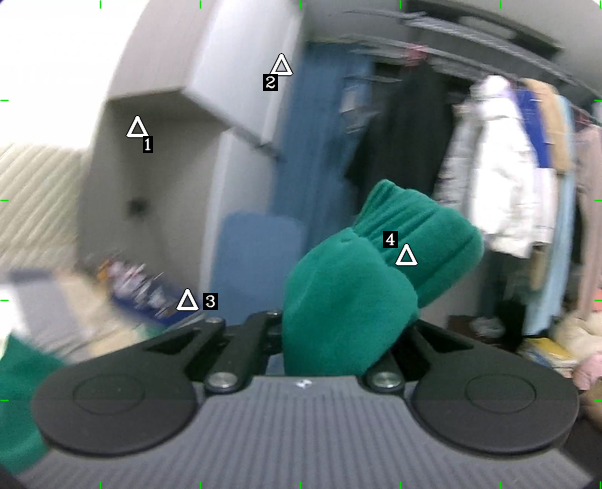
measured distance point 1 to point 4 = 151 centimetres
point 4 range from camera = 8 centimetres
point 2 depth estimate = 158 centimetres
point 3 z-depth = 123 centimetres
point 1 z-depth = 116 centimetres
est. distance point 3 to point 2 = 153 centimetres
